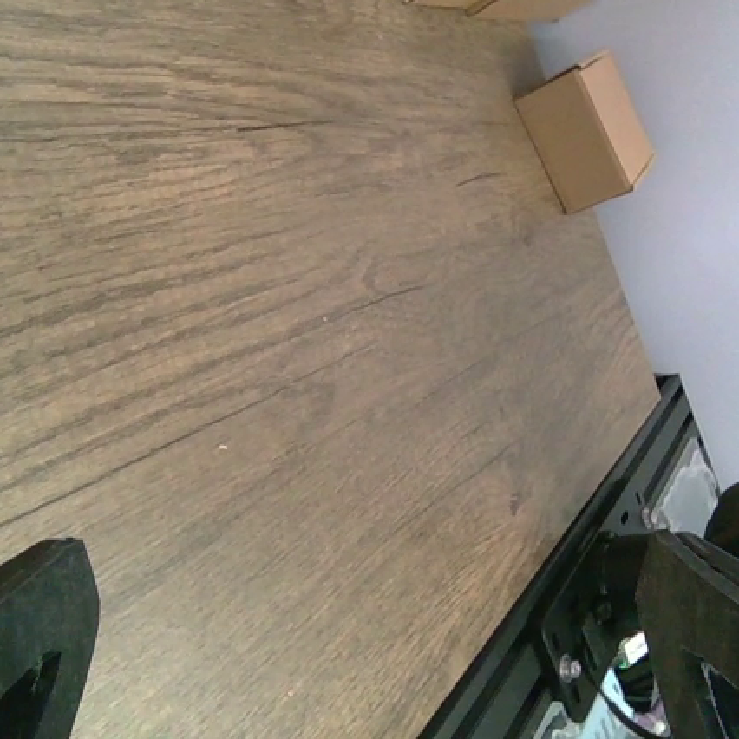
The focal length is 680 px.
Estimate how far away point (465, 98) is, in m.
0.52
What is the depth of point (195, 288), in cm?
28.7
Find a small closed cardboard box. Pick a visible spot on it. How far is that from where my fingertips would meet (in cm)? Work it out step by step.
Where the fingertips would meet: at (368, 576), depth: about 9.5 cm
Small closed cardboard box: at (587, 132), depth: about 56.1 cm
Forward = object depth - fingertip depth = 56.1 - 9.5 = 46.6 cm
Right of the fingertips: about 18.4 cm
Down from the fingertips: about -19.7 cm
Distance = sqrt(forward^2 + right^2 + down^2) = sqrt(46.6^2 + 18.4^2 + (-19.7)^2) = 53.8 cm
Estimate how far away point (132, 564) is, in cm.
23.8
